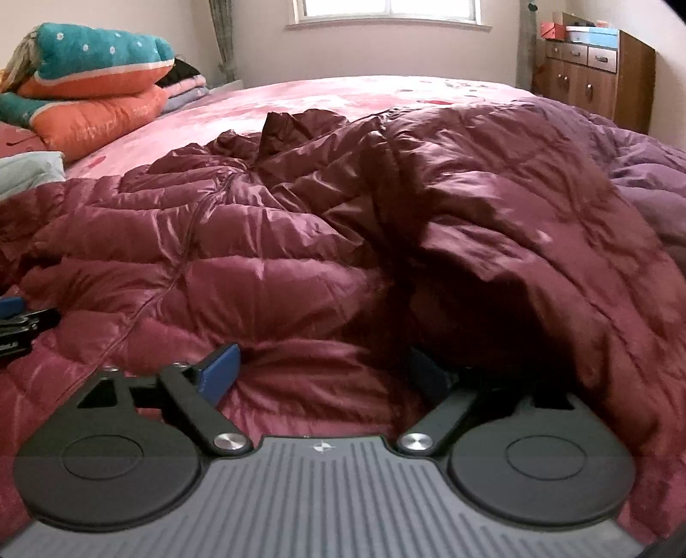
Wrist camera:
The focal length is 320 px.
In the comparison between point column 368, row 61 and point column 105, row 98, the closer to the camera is point column 105, row 98.
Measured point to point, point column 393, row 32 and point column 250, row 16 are 1.08 m apart.
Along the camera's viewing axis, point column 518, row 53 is 1.51 m out.
